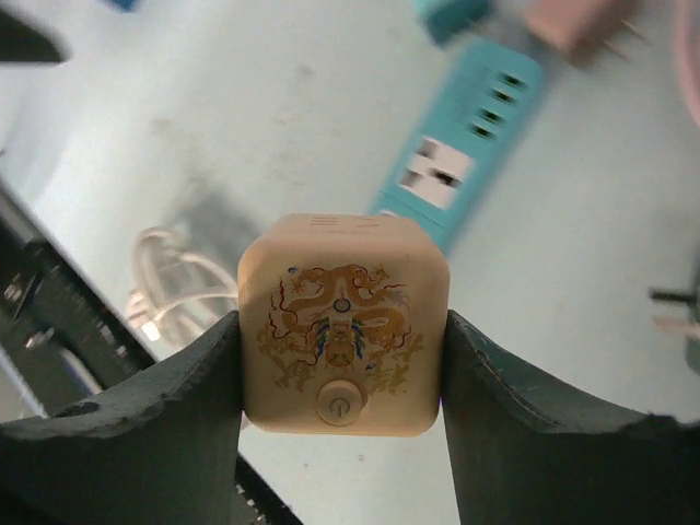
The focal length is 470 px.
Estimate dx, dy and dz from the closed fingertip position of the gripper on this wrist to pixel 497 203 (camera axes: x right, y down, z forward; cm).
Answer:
(9.2, -5.4, 14.0)

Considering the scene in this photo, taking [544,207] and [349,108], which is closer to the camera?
[544,207]

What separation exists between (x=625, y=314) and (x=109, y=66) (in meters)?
0.476

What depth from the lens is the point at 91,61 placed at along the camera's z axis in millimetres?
457

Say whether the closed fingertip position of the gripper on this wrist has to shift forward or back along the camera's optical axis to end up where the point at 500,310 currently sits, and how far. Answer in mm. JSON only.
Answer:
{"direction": "forward", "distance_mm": 137}

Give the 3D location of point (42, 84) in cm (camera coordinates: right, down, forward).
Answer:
(-32.5, -18.8, 48.9)

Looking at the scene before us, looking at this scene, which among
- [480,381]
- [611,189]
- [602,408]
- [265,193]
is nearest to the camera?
[602,408]

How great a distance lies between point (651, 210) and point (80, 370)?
480 mm

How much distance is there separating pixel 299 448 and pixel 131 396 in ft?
0.927

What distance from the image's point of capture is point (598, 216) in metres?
0.266

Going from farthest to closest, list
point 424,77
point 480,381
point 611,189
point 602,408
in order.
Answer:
point 424,77 > point 611,189 > point 480,381 > point 602,408

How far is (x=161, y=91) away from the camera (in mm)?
414

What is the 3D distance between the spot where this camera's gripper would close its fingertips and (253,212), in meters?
0.237

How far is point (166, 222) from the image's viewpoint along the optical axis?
0.406 metres

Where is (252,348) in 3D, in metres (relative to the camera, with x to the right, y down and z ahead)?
(-0.026, 0.023, 0.125)

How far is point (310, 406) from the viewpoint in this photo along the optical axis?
12.9 centimetres

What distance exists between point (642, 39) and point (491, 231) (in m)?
0.131

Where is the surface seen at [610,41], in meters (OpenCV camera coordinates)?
(0.144, -0.122, 0.258)

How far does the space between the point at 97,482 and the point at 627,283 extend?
0.891 ft

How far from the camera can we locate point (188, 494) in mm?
92

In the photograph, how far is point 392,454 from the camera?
31.2 cm

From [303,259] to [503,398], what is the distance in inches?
2.32

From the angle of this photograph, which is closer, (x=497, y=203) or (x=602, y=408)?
(x=602, y=408)

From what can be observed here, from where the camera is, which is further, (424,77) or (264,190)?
(264,190)

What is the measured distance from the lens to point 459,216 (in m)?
0.272

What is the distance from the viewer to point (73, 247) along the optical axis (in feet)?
1.503

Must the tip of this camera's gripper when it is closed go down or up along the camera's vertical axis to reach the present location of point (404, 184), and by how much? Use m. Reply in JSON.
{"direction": "up", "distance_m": 0.065}
